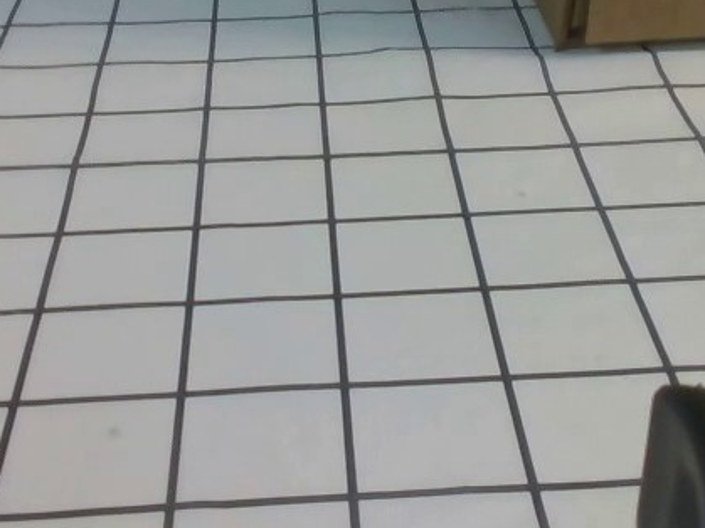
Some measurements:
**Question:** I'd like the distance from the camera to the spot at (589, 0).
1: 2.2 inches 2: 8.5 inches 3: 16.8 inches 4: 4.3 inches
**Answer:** 3

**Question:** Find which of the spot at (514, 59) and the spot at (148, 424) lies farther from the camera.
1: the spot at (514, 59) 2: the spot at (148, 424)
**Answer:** 1

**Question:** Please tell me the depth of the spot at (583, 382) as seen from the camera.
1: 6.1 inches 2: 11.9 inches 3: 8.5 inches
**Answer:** 2

